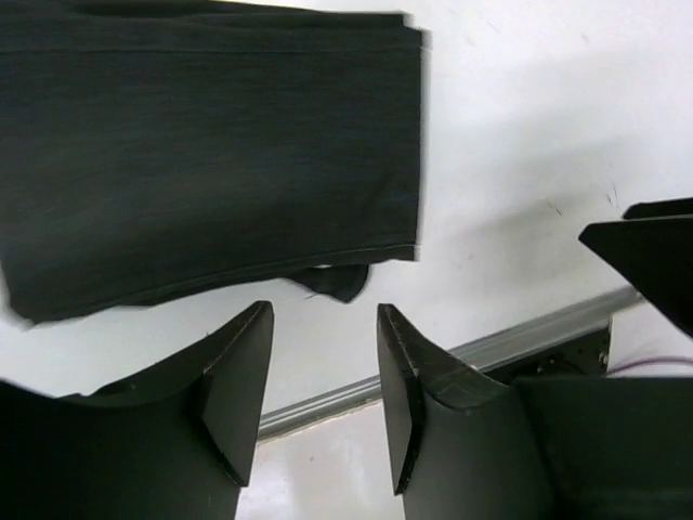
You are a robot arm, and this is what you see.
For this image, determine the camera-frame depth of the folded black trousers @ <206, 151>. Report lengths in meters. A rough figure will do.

0.29 m

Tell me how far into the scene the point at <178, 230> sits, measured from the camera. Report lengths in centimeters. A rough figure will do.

30 cm

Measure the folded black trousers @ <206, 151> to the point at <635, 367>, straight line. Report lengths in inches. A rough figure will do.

25 in

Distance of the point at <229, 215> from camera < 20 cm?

no

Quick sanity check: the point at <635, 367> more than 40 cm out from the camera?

yes

